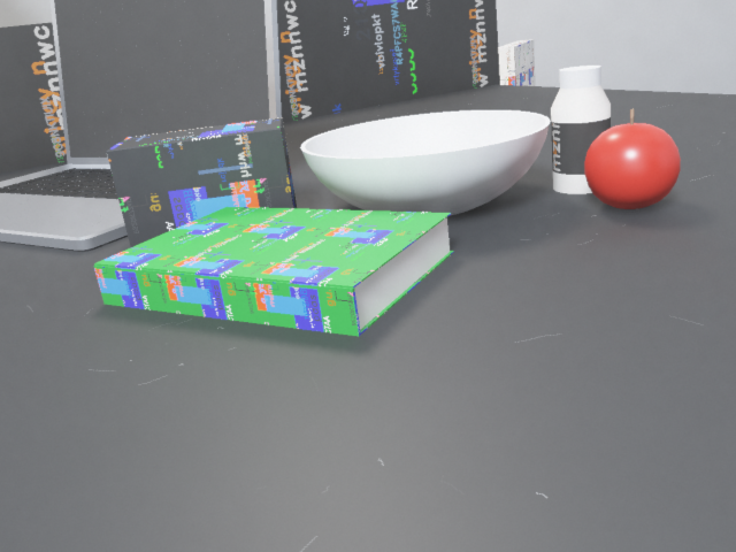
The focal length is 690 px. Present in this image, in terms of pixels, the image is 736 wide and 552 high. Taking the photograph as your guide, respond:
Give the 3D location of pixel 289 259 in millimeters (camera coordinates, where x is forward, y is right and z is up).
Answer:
(377, -43, 9)

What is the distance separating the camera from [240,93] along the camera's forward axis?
28.42 inches

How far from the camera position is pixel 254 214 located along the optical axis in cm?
48.0

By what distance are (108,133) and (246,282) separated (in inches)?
22.87

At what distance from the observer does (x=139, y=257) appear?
1.365ft

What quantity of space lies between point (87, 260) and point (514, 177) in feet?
1.05

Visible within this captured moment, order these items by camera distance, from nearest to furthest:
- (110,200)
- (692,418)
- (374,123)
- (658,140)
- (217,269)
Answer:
1. (692,418)
2. (217,269)
3. (658,140)
4. (374,123)
5. (110,200)

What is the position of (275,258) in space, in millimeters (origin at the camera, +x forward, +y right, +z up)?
(382, -51, 10)

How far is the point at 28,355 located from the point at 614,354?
0.29m

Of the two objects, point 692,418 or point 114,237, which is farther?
point 114,237

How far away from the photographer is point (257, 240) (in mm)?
418

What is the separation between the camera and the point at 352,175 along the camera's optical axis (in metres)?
0.47

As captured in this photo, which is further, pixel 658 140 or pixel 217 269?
pixel 658 140

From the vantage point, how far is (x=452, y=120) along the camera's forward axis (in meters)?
0.61

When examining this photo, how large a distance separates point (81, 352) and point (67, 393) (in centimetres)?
4.6

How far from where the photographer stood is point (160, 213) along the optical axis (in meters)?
0.51

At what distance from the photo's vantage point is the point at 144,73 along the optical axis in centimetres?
79.6
